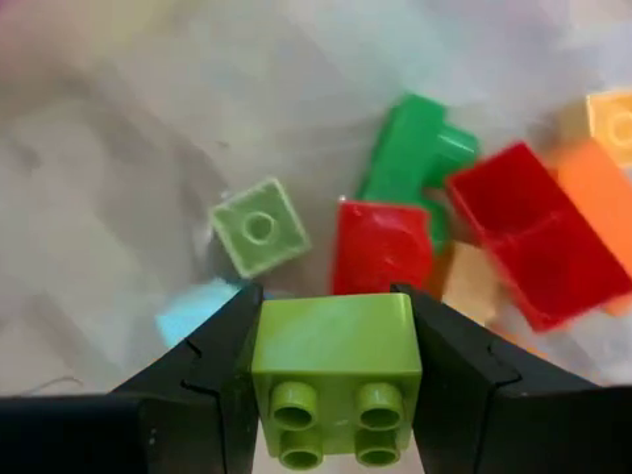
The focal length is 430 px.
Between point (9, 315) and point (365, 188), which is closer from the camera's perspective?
point (365, 188)

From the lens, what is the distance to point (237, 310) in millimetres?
87

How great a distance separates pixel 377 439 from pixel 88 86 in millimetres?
196

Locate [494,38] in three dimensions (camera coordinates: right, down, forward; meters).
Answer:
(0.082, -0.091, 0.201)

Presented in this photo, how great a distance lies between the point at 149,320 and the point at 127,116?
98 millimetres

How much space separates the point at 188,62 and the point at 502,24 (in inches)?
5.74

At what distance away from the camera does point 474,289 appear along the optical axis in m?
0.174

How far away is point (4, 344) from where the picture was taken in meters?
0.203

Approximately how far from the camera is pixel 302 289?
206 millimetres

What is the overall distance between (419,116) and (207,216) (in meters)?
0.104

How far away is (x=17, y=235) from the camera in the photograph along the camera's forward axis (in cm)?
19.9

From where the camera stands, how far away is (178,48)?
0.641 ft

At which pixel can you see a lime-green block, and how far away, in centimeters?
(333,354), 8.0 centimeters

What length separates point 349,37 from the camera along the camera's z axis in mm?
198

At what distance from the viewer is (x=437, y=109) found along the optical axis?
16.9 centimetres

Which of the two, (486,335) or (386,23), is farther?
(386,23)

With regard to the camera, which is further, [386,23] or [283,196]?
[386,23]

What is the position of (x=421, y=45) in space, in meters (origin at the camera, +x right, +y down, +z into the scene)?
(0.049, -0.088, 0.200)
